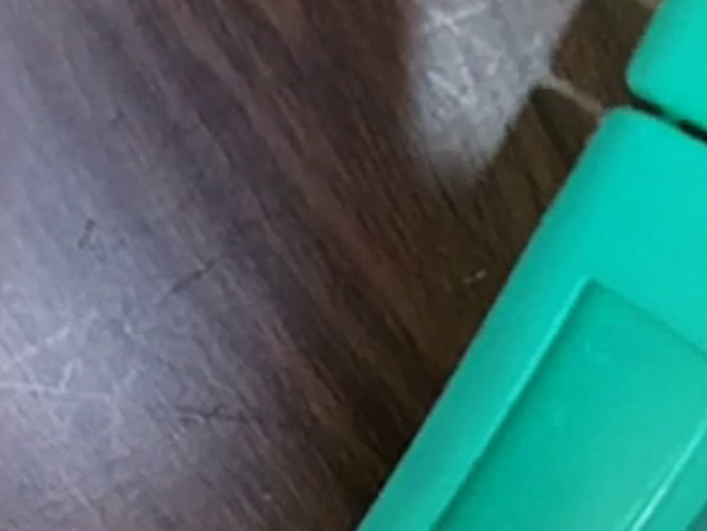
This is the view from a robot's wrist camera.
(1) Where along the depth axis is point (x=136, y=442), counting from the camera?
a: 24 centimetres b: 12 centimetres
Solution: b: 12 centimetres
(2) How far is point (x=340, y=220) beyond point (x=534, y=478) as seen from the camera?
a: 3 centimetres b: 2 centimetres c: 7 centimetres d: 15 centimetres
Solution: a: 3 centimetres
(3) What's the as-the-crow-flies distance from point (x=621, y=182) to point (x=307, y=476)?
a: 3 centimetres b: 2 centimetres c: 7 centimetres d: 1 centimetre
Solution: c: 7 centimetres
(4) Could you estimate how far point (x=307, y=476) is from the camera?
a: 9 centimetres b: 17 centimetres c: 12 centimetres d: 6 centimetres
Solution: c: 12 centimetres
(5) quick q: point (x=695, y=85) under 3 centimetres from the cam?
a: No b: Yes
Solution: a: No
(6) Determine whether point (x=356, y=391) is positioned farther from the camera than point (x=621, y=182).
a: Yes b: No
Solution: a: Yes
(7) Roughly how far is point (x=695, y=85) from point (x=136, y=442) in the actual scene?
a: 16 centimetres b: 9 centimetres
Solution: b: 9 centimetres
(8) Tell me how far it is between point (x=534, y=478) and point (x=356, y=391).
a: 4 centimetres b: 16 centimetres c: 2 centimetres d: 8 centimetres
Solution: a: 4 centimetres
